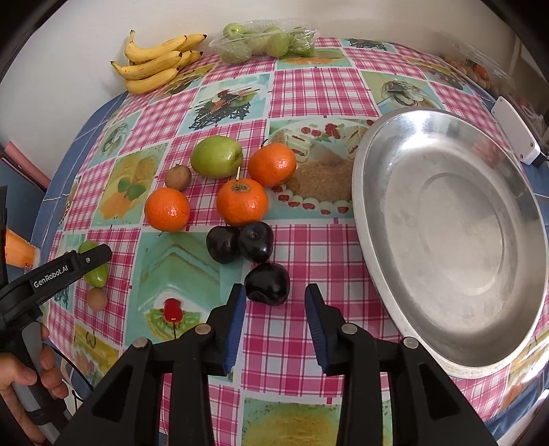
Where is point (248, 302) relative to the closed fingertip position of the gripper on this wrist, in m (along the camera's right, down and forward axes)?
(-0.018, 0.010, 0.012)

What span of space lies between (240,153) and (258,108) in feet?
0.310

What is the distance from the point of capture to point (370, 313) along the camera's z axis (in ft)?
0.401

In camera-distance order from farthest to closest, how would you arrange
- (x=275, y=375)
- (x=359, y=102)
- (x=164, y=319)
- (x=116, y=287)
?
(x=359, y=102) > (x=116, y=287) > (x=164, y=319) > (x=275, y=375)

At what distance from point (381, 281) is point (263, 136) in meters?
0.170

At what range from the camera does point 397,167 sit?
0.495 ft

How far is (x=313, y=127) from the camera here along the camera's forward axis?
0.186 m

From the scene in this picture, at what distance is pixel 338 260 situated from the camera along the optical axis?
140mm

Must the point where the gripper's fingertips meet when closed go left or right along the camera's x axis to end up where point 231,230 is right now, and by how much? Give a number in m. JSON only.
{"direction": "left", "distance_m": 0.030}

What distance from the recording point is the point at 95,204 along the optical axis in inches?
8.81

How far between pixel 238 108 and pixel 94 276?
25.0 cm

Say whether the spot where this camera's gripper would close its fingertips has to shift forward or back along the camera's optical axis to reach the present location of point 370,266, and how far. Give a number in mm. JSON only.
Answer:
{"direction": "back", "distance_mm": 25}

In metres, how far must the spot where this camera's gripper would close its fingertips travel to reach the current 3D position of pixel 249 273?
0.021

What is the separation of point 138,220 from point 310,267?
0.179m

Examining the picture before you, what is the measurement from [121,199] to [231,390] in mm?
240

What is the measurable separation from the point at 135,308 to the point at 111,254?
6.6 cm

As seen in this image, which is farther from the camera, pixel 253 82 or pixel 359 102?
pixel 253 82

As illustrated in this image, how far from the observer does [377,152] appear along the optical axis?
0.139 m

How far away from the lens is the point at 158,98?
0.954ft

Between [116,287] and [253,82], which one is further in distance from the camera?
[253,82]

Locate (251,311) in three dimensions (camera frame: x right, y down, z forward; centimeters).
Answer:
(-1.5, 5.2, 13.8)

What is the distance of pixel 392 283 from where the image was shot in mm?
118

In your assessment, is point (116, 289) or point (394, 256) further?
point (116, 289)

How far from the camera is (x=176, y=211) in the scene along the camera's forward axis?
0.149m

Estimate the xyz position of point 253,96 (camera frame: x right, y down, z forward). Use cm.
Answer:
(-2.6, -17.9, 22.6)

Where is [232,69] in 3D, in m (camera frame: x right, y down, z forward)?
(-0.070, -0.283, 0.270)

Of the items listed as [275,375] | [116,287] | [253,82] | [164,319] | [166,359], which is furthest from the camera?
[253,82]
